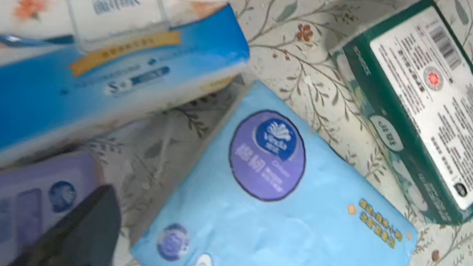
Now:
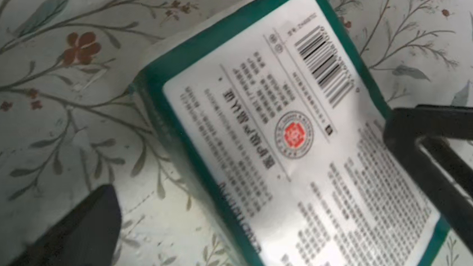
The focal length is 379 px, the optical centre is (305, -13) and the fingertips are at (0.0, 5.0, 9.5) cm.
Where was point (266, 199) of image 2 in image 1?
[422, 107]
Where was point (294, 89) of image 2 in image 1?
[431, 56]
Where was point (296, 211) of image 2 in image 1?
[436, 116]
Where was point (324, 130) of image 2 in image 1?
[448, 80]
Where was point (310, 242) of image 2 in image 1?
[445, 134]
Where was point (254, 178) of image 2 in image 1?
[415, 95]
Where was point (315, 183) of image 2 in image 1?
[446, 105]
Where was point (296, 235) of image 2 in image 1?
[438, 129]
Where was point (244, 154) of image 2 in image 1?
[409, 82]
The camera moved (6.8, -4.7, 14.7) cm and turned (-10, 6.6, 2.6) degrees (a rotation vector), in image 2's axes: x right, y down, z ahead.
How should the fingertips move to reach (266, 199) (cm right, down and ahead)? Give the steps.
Match in image 1: (422, 107)
Lens distortion: small
Without the rotation = (422, 107) rotated by (10, -6.6, -2.6) degrees = (376, 31)
Shift in y = 31 − 199 = -168 px
Pixels from centre = 31 − (-13) = 44 px
Depth = (focal length × move down − pixels from centre × move ahead) / shift = (379 × (-4.7) − 44 × 14.7) / (-168) = (-1781.3 − 646.8) / (-168) = -2428.1 / (-168) = 14.5 cm
Right of the camera ≈ -1.5 cm
Down from the camera ≈ 7.6 cm
Offset = (right, down, depth) − fingertips = (-1.5, 7.6, 14.5) − (0.0, 5.0, 9.5) = (-1.5, 2.6, 5.0) cm
Between the fingers? no
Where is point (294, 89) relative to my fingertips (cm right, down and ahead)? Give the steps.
Match in image 1: (431, 56)
Lens distortion: small
Without the rotation = (431, 56) rotated by (10, -6.6, -2.6) degrees = (384, -17)
Shift in y = -17 − 89 = -106 px
Pixels from centre = -17 − (-13) = -4 px
Depth = (focal length × move down − pixels from centre × move ahead) / shift = (379 × (-4.7) − (-4) × 14.7) / (-106) = (-1781.3 − (-58.8)) / (-106) = -1722.5 / (-106) = 16.2 cm
Right of the camera ≈ -0.5 cm
Down from the camera ≈ 4.0 cm
Offset = (right, down, depth) − fingertips = (-0.5, 4.0, 16.2) − (0.0, 5.0, 9.5) = (-0.5, -1.0, 6.7) cm
Between the fingers? no
